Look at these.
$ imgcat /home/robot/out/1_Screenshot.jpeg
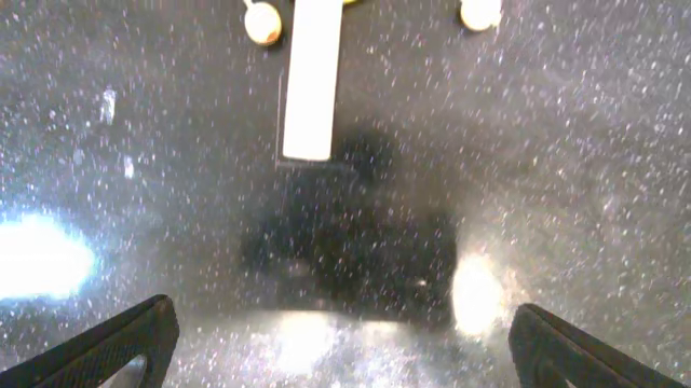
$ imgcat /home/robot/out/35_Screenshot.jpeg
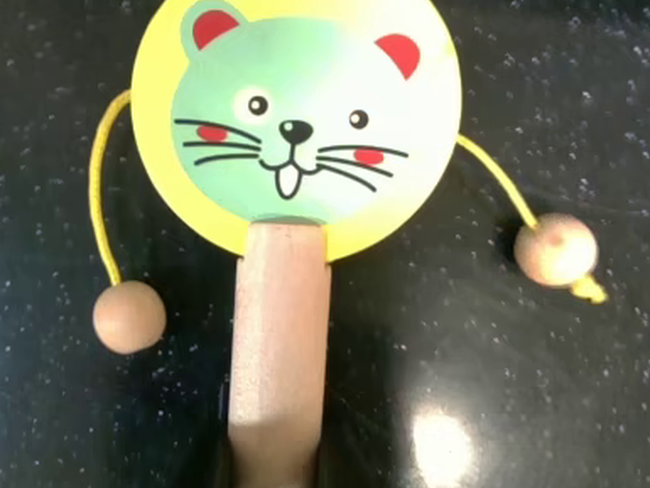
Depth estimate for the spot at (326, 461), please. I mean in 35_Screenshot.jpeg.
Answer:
Around 3.1 inches
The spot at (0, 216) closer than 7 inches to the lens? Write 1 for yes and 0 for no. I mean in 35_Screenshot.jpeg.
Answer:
1
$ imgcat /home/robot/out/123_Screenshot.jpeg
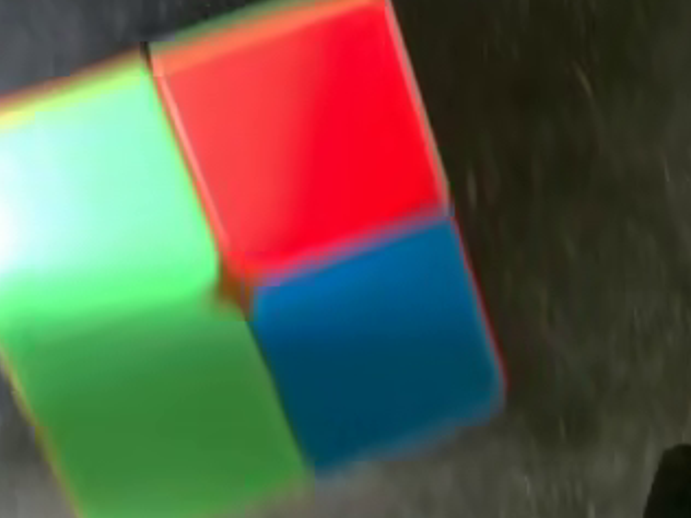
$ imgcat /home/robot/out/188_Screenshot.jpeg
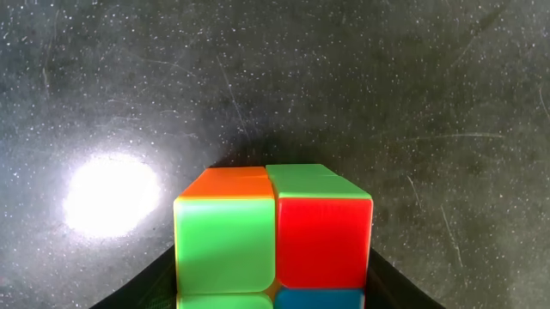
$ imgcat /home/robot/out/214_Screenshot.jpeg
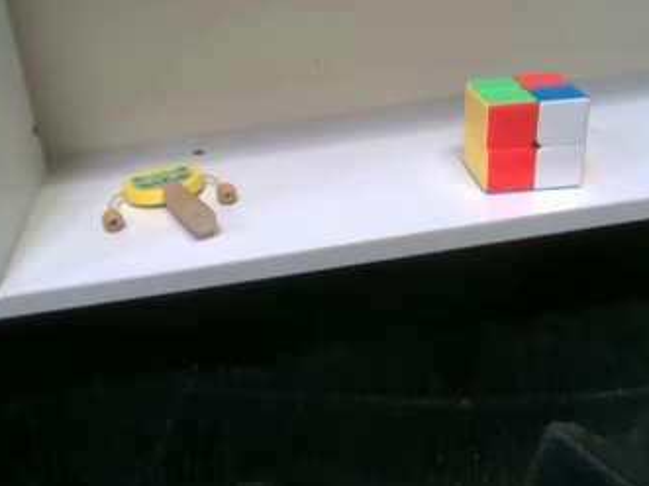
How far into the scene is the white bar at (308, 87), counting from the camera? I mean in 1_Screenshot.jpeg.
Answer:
Around 4.0 inches
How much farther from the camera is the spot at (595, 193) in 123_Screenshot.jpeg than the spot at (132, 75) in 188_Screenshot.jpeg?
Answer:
1.0 inches
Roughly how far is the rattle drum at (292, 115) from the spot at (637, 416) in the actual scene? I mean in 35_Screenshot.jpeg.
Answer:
Around 3.3 inches
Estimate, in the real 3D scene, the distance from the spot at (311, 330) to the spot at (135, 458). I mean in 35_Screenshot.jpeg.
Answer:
Around 1.8 inches
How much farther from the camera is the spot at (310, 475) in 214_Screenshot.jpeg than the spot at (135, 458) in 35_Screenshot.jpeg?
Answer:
8.3 inches
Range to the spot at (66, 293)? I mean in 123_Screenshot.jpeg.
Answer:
Around 3.1 inches
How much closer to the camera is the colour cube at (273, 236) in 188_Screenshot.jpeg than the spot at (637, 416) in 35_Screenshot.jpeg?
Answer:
1.3 inches
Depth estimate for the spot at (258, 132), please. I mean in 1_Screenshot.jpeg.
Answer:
Around 4.9 inches
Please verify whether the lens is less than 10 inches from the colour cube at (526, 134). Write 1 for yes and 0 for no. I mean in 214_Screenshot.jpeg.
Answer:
0
